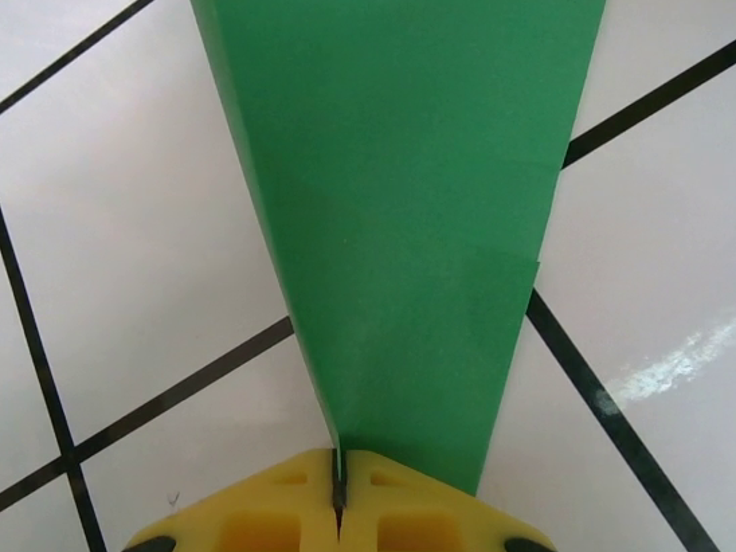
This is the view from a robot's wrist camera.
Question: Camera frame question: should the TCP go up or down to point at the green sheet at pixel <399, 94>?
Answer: Up from the camera's view.

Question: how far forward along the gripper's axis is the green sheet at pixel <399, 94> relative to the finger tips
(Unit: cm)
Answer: 4.3cm from the fingertips.

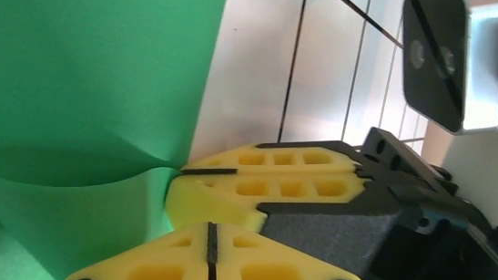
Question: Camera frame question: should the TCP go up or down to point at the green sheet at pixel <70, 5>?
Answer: Up from the camera's view.

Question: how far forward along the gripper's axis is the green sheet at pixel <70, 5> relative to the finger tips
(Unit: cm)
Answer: 2.6cm from the fingertips.

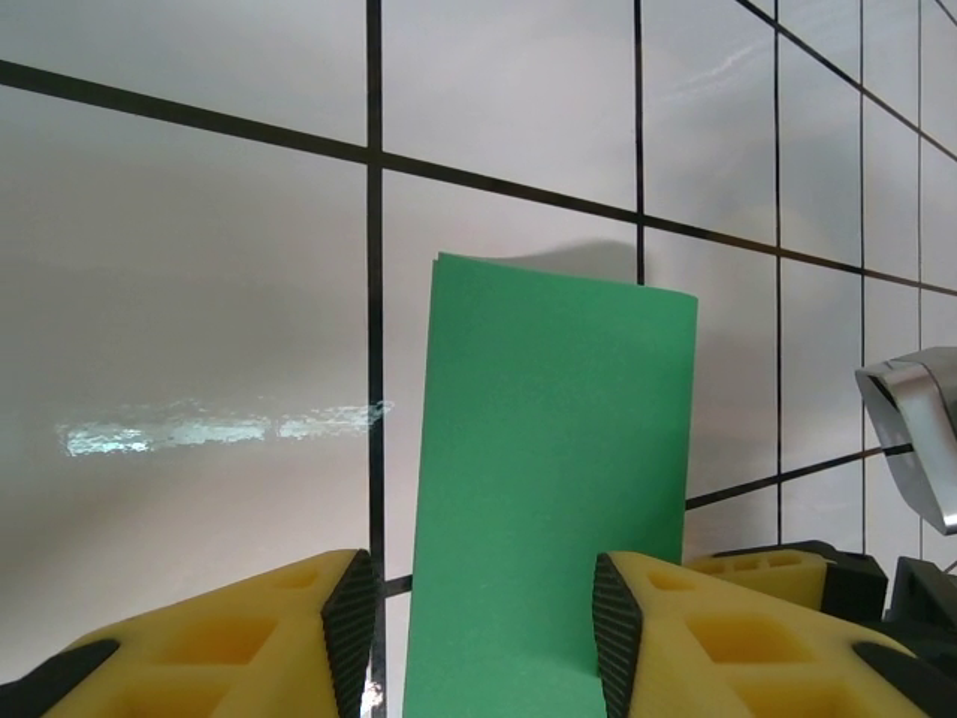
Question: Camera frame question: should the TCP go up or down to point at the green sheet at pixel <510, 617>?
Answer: Down from the camera's view.

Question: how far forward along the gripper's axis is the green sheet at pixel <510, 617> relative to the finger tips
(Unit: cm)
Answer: 4.2cm from the fingertips.

